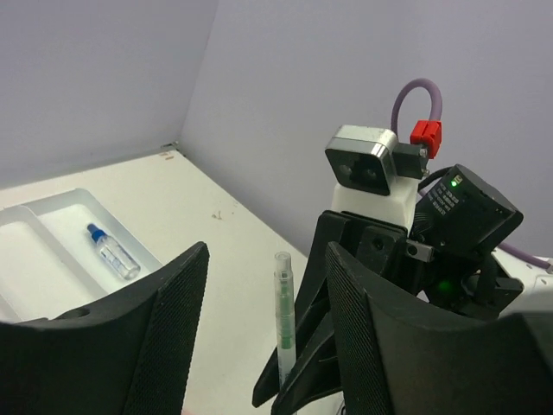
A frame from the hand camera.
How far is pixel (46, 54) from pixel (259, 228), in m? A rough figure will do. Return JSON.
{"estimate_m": 0.53}
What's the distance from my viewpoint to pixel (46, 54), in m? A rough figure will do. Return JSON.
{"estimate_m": 0.55}
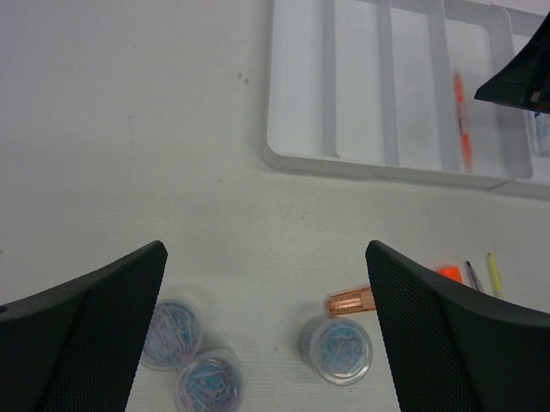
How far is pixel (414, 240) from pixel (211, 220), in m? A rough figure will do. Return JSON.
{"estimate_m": 0.24}
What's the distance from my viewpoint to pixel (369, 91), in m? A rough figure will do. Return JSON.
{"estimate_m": 0.43}
